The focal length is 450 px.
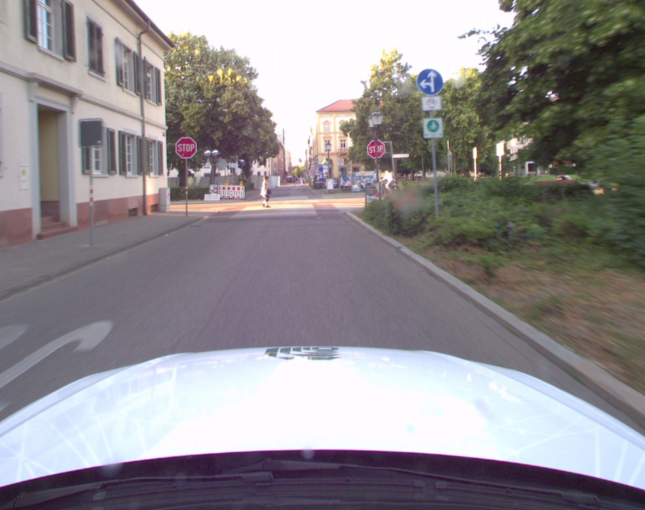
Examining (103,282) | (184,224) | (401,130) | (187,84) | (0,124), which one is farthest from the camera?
(401,130)

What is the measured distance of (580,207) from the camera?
349 inches

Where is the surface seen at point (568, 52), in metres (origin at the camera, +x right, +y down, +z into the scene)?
(4.74, -3.87, 8.48)

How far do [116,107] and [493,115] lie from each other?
41.9 ft

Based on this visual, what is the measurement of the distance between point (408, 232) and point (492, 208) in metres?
2.11

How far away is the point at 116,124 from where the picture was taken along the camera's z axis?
15.7 meters

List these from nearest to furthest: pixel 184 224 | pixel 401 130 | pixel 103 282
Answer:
pixel 103 282 → pixel 184 224 → pixel 401 130

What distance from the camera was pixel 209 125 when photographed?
117 ft

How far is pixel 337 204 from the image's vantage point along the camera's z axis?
25.6m

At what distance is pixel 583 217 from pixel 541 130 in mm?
2827

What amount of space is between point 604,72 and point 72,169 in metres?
13.6

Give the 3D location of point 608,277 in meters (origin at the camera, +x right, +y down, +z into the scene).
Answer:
(3.45, 0.21, 5.83)

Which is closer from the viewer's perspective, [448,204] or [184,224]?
[448,204]

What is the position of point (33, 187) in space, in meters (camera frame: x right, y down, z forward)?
(-7.34, -1.69, 10.88)

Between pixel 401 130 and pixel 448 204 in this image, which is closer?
pixel 448 204

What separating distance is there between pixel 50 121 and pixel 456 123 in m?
31.5

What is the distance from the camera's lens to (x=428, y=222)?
9.54 meters

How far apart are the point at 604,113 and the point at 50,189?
14.1 meters

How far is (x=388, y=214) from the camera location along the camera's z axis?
11213 mm

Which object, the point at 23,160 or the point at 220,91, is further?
the point at 220,91

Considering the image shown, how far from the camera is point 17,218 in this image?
1035 centimetres

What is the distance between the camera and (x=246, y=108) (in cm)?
3389

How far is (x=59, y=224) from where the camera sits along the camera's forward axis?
12.5 meters
